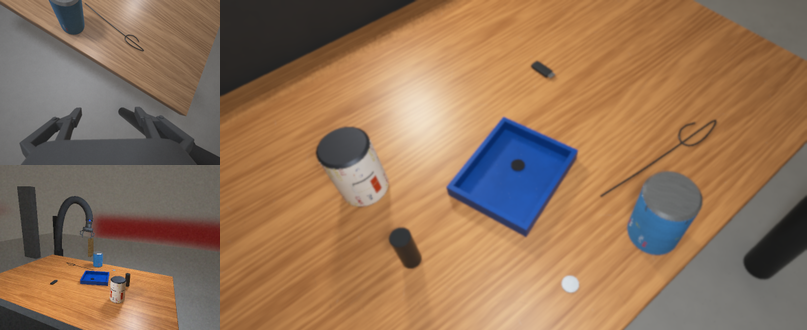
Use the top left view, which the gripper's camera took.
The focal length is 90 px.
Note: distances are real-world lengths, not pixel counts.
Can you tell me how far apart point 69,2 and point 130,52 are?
21.8 centimetres

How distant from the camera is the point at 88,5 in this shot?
0.323 meters

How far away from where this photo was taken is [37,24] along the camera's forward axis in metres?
0.292

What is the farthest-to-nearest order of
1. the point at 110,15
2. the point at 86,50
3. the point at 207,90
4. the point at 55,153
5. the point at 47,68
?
the point at 207,90 > the point at 47,68 > the point at 110,15 > the point at 86,50 > the point at 55,153

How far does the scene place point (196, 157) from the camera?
0.832ft

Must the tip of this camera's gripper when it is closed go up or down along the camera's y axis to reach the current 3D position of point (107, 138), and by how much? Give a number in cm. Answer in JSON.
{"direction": "down", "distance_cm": 50.7}

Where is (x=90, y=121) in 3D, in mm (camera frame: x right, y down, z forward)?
(-189, 376, 914)

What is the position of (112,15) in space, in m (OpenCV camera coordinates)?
(0.008, -0.242, 0.339)

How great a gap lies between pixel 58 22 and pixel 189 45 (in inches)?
19.75

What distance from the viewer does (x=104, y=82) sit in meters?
0.981

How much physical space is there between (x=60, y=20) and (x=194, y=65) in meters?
0.498

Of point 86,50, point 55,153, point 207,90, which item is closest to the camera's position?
point 55,153

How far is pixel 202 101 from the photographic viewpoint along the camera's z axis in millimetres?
1173

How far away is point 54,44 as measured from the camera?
3.068 ft

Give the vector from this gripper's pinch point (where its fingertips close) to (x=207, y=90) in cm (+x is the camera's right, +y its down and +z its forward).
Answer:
(125.5, 6.5, 108.0)

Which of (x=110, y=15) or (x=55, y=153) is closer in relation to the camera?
(x=55, y=153)

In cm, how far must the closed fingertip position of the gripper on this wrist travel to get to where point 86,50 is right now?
24.4

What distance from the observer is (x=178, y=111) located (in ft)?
1.128

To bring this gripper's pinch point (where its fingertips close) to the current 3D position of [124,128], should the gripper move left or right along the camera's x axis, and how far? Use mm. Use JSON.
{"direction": "right", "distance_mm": 152}

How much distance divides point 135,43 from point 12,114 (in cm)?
112.0

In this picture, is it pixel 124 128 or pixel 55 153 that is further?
pixel 124 128

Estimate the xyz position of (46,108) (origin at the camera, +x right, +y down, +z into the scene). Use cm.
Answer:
(-57.9, 23.4, 86.0)

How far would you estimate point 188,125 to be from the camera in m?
1.099

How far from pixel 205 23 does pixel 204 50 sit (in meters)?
0.130

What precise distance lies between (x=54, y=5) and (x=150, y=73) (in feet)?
1.078

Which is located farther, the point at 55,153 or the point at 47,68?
the point at 47,68

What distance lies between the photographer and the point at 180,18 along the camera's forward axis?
393mm
